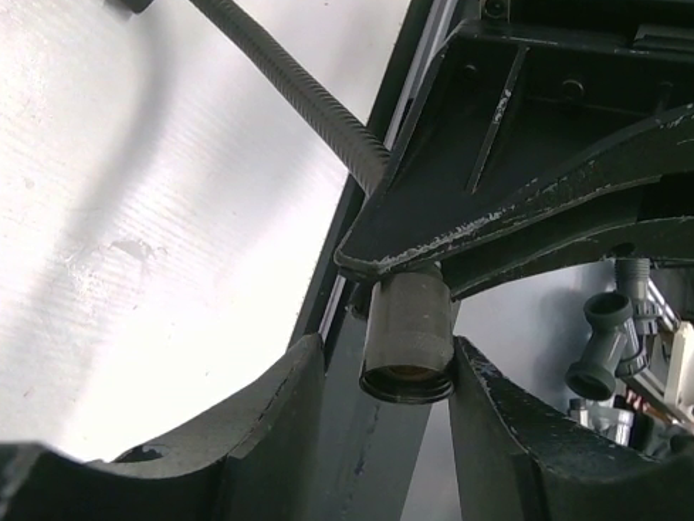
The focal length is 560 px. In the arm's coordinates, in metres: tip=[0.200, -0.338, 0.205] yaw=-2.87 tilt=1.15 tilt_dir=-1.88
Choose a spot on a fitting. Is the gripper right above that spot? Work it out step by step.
Fitting: at (408, 355)
Going straight down, the gripper lands at: (85, 313)
Offset right in the picture: about -0.013 m, after correcting for the viewing angle (in raw pixels, the point is right of the landing spot)
Offset up in the picture: about 0.001 m
Picture right, in the arm's axes = (cos(yaw), sin(yaw)) = (cos(-2.87), sin(-2.87)) = (-0.963, -0.268)
Picture up, in the arm's axes = (-sin(yaw), cos(yaw)) = (0.268, -0.963)
Move = offset right * picture right + offset up * picture up = -0.013 * (-0.963, -0.268) + 0.001 * (0.268, -0.963) = (0.013, 0.003) m
Target = tip + move = (0.200, -0.338) + (0.013, 0.003) = (0.213, -0.335) m
Length of the move = sqrt(0.013^2 + 0.003^2) = 0.013 m
Lined up (within 0.02 m)? 0.013 < 0.02, so yes
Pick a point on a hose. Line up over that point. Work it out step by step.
Hose: at (364, 154)
Going straight down, the gripper lands at: (85, 313)
Offset right in the picture: about 0.011 m
Offset up in the picture: about 0.055 m
Picture right, in the arm's axes = (cos(yaw), sin(yaw)) = (cos(-2.87), sin(-2.87)) = (-0.963, -0.268)
Picture up, in the arm's axes = (-sin(yaw), cos(yaw)) = (0.268, -0.963)
Move = offset right * picture right + offset up * picture up = 0.011 * (-0.963, -0.268) + 0.055 * (0.268, -0.963) = (0.004, -0.056) m
Target = tip + move = (0.200, -0.338) + (0.004, -0.056) = (0.204, -0.394) m
Length of the move = sqrt(0.004^2 + (-0.056)^2) = 0.056 m
Lined up already (within 0.02 m)? 0.056 >= 0.02, so no
